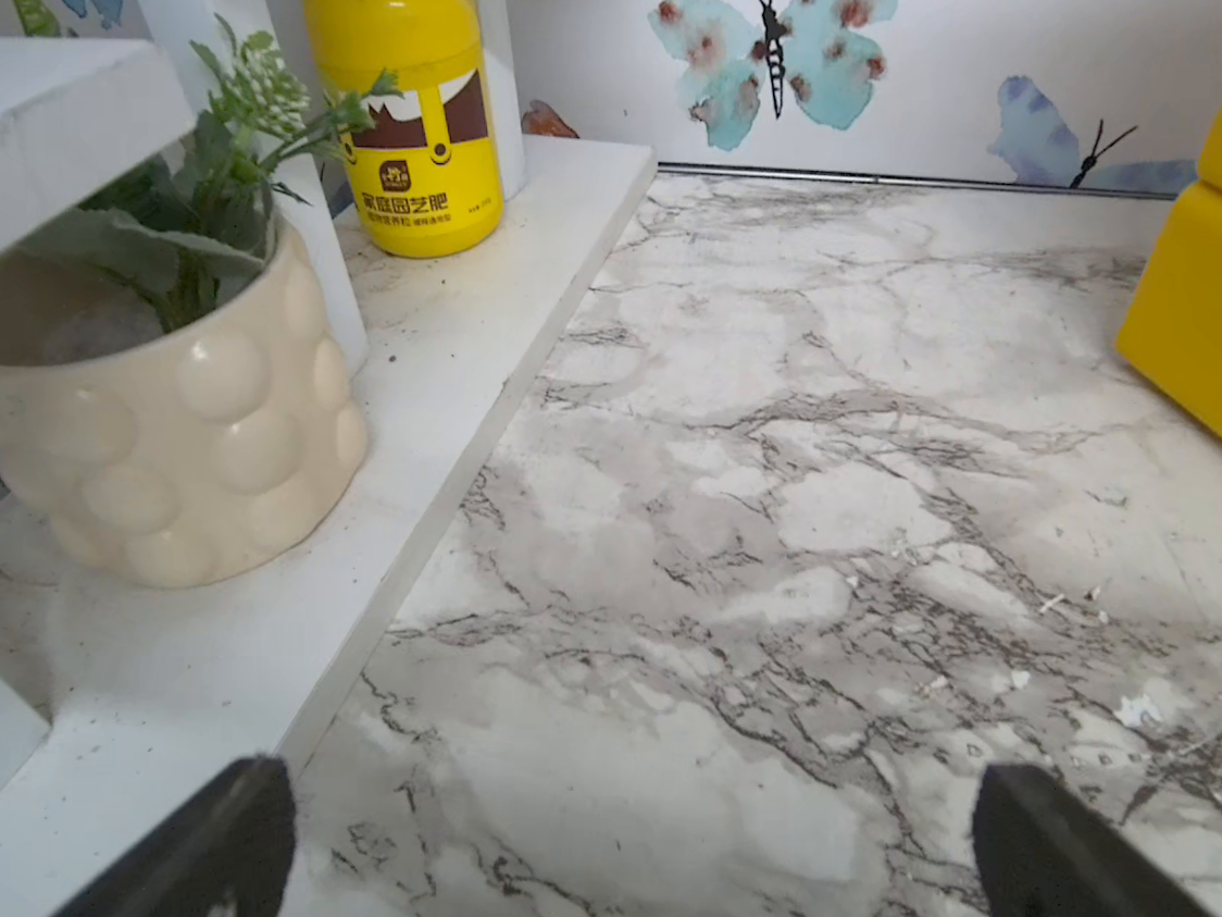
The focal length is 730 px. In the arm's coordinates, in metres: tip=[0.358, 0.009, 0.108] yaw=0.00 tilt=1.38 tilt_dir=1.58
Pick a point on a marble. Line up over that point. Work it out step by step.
Marble: pixel (847, 547)
Where the gripper would land: below the image
Offset right in the image ~ 0.071 m
Offset up in the image ~ 0.119 m
Image right, in the arm's axes = (cos(yaw), sin(yaw)) = (cos(0.00), sin(0.00)) = (1.000, 0.000)
Image up, in the arm's axes = (-sin(yaw), cos(yaw)) = (0.000, 1.000)
Move = offset right * image right + offset up * image up = 0.071 * (1.000, 0.000) + 0.119 * (0.000, 1.000) = (0.071, 0.119) m
Target = tip + move = (0.358, 0.009) + (0.071, 0.119) = (0.429, 0.128) m
Distance to move = sqrt(0.071**2 + 0.119**2) = 0.139 m
Lined up to begin with (within 0.02 m)? 0.139 >= 0.02, so no
